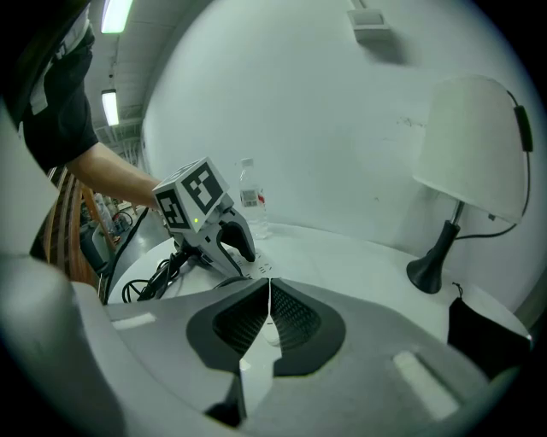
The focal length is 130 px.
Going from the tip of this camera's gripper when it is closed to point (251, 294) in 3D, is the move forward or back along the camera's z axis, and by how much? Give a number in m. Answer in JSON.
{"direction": "back", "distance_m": 0.022}

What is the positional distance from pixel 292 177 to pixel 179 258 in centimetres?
37.3

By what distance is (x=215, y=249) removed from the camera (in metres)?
0.186

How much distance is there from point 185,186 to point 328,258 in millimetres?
304

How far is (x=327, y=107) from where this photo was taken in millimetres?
244

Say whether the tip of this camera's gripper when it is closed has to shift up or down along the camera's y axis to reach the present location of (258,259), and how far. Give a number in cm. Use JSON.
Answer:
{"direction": "down", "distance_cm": 3.6}

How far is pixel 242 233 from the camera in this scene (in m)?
0.237

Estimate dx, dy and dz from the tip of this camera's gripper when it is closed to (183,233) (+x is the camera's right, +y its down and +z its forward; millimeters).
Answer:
(-109, -31, 43)

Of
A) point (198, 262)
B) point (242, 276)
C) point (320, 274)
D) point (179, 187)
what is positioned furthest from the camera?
point (198, 262)

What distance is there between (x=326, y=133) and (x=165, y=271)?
49.0 cm

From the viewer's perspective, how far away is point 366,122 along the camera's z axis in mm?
213

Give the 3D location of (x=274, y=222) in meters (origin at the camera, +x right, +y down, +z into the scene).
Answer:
(0.011, 0.021, 0.487)

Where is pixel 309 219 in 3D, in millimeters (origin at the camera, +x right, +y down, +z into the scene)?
(120, 10, 402)

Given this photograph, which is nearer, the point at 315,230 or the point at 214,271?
the point at 214,271

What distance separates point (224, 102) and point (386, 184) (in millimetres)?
616

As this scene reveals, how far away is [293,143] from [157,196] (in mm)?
341

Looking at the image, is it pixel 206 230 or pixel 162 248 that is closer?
pixel 206 230

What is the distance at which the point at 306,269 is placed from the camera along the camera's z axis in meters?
0.260

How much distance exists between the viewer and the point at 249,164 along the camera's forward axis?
0.297 m

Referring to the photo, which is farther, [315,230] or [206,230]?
[315,230]

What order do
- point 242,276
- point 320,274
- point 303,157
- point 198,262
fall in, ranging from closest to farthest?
point 242,276
point 320,274
point 198,262
point 303,157

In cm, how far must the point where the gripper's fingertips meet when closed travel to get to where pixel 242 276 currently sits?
12.1

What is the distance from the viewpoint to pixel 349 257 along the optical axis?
0.272 m

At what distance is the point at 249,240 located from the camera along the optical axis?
24.6 centimetres

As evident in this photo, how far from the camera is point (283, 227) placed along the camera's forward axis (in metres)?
0.430

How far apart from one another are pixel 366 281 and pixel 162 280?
417mm

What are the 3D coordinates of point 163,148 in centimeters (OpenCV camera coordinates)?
(-111.3, -70.8, 100.5)
